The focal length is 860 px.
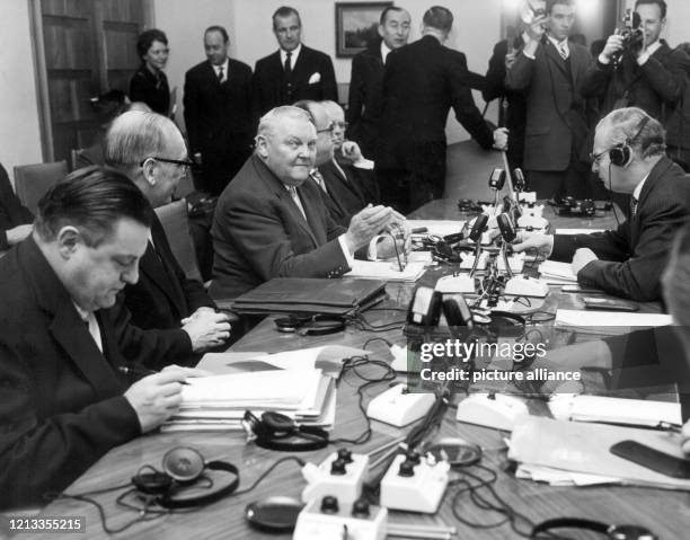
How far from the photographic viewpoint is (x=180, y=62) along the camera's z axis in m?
8.00

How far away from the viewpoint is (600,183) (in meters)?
5.59

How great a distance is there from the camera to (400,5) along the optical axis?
315 inches

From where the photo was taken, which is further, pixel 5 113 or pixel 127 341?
pixel 5 113

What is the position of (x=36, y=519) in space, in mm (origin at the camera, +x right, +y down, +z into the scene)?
(-473, 382, 1321)

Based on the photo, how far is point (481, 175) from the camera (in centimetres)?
602

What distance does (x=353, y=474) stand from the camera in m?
1.32

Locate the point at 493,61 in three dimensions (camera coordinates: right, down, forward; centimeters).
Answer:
(111, -156, 645)

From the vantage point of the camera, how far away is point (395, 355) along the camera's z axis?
2.03m

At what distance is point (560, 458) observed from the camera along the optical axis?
4.81ft

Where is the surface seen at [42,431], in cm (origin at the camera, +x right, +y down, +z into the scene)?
(-55, 29, 157)

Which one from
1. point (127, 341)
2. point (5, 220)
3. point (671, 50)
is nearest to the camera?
point (127, 341)

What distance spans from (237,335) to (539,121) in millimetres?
3267

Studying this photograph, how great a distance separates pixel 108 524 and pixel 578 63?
492cm

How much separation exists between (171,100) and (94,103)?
0.70 meters

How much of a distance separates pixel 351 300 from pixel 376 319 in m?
0.10

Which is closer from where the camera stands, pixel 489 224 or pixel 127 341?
pixel 127 341

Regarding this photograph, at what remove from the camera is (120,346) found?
235 cm

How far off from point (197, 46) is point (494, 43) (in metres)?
2.75

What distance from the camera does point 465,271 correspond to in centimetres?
318

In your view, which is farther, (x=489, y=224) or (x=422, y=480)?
(x=489, y=224)

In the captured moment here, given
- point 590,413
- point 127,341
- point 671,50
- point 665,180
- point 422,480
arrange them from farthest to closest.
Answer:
point 671,50, point 665,180, point 127,341, point 590,413, point 422,480

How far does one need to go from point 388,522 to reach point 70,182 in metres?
0.98
